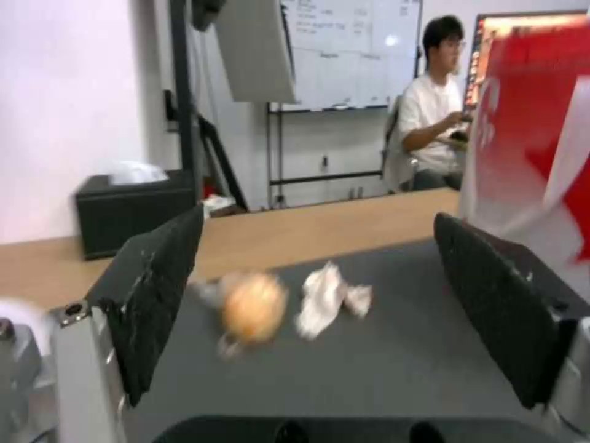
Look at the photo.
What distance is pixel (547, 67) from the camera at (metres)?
0.291
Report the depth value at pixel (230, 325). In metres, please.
0.372
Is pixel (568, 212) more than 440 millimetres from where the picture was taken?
no
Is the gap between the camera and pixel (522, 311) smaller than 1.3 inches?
no
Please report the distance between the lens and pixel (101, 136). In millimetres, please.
615
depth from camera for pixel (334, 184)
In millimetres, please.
3280
